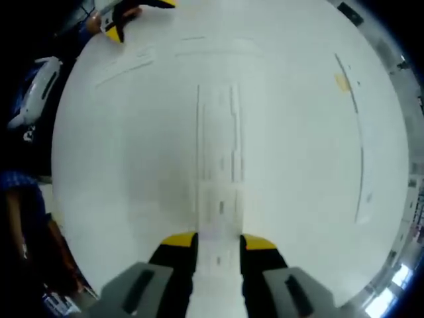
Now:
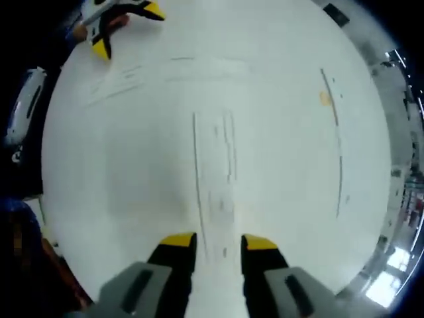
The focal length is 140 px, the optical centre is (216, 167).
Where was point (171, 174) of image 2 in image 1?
[170, 145]
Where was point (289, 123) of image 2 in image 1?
[304, 101]
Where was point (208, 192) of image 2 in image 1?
[209, 167]
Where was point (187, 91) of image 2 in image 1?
[194, 64]
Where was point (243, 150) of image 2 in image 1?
[252, 122]
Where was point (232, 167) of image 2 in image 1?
[239, 141]
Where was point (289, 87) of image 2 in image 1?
[303, 67]
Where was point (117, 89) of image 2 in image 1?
[128, 67]
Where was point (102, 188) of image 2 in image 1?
[101, 160]
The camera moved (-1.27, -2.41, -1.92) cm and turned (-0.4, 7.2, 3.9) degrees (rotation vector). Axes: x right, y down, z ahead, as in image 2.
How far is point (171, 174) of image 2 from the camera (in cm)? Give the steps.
In image 1: (170, 145)
Lens distortion: small
Corrected for the turn = (170, 145) rotated by (0.4, -7.2, -3.9) degrees = (148, 147)
Parallax in y = 147 − 174 = -27 px
Pixels from centre = 147 − 167 = -20 px
Depth = (focal length × move down − pixels from centre × move ahead) / parallax = (140 × (-2.41) − (-20) × (-1.92)) / (-27) = (-337.4 − 38.4) / (-27) = -375.8 / (-27) = 13.9 cm
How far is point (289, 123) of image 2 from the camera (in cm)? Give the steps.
In image 1: (304, 101)
Lens distortion: too large to triangulate
Depth ≈ 14.1 cm
